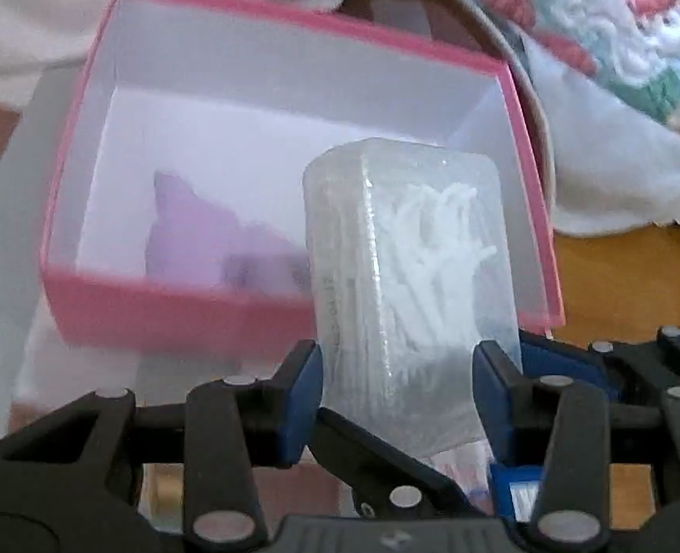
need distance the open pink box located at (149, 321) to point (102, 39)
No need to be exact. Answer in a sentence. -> They're about 159 millimetres apart.
